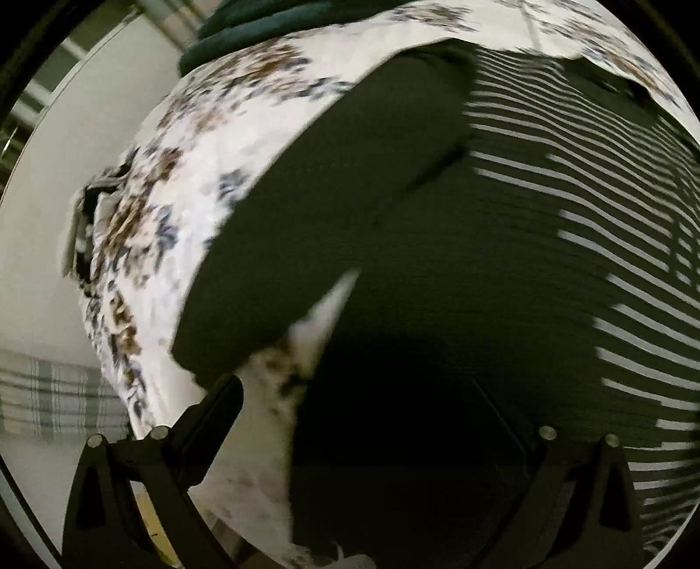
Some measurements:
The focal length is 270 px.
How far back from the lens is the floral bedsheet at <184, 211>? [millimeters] 284 millimeters.
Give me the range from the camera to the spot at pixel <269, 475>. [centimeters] 17.6 centimeters.
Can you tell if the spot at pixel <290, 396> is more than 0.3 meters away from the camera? No.
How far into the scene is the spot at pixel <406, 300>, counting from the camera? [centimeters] 16.2 centimeters.
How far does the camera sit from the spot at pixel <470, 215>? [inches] 6.4 inches.
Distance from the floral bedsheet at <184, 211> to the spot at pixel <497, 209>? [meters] 0.341 meters.
